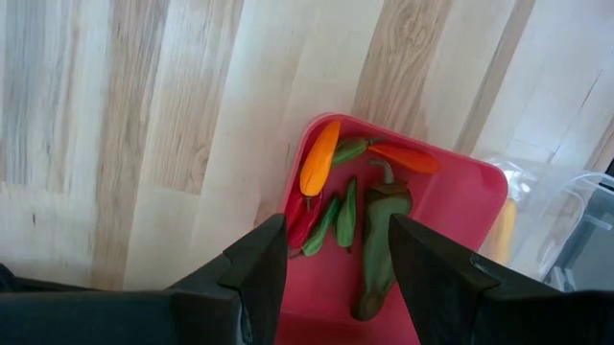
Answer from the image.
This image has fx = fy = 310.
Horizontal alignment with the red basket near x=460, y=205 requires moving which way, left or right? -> right
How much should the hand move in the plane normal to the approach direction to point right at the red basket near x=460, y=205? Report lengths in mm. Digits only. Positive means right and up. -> 92, -36
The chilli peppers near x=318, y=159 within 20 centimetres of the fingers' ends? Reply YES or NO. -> YES.
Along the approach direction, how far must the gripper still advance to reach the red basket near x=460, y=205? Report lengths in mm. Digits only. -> 95
